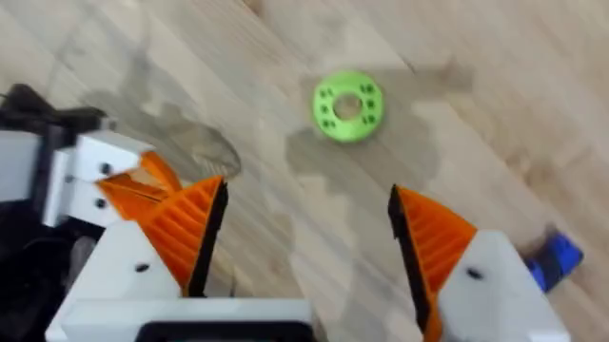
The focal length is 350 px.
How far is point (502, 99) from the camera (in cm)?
43.7
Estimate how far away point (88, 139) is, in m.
0.296
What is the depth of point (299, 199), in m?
0.491
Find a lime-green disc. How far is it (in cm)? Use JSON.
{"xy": [345, 85], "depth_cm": 42.9}
